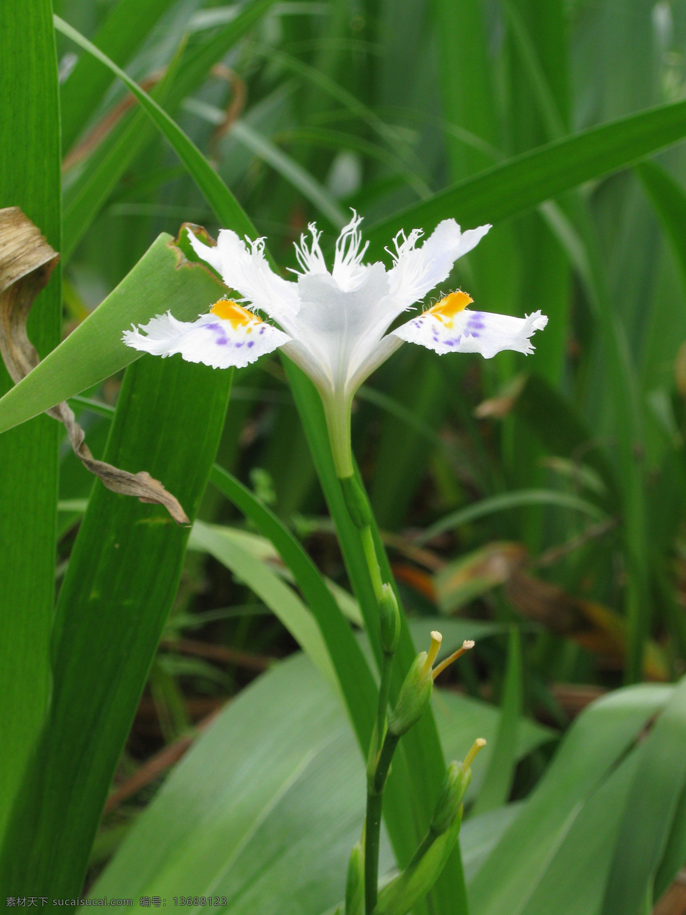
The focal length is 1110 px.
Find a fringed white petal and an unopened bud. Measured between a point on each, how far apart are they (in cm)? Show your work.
Fringed white petal: at (208, 339), depth ≈ 12.7 cm
Unopened bud: at (420, 685), depth ≈ 12.9 cm
Gap in the image plane ≈ 4.7 cm
Depth gap = 12.9 - 12.7 = 0.2 cm
Distance = √(gap in the image plane² + depth gap²) = √(4.7² + 0.2²) = 4.7 cm
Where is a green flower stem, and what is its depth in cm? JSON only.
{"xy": [383, 698], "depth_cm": 12.8}
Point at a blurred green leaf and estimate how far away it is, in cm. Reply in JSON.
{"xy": [267, 802], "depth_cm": 19.7}
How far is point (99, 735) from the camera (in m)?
0.16
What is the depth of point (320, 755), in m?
0.21
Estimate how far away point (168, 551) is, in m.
0.16
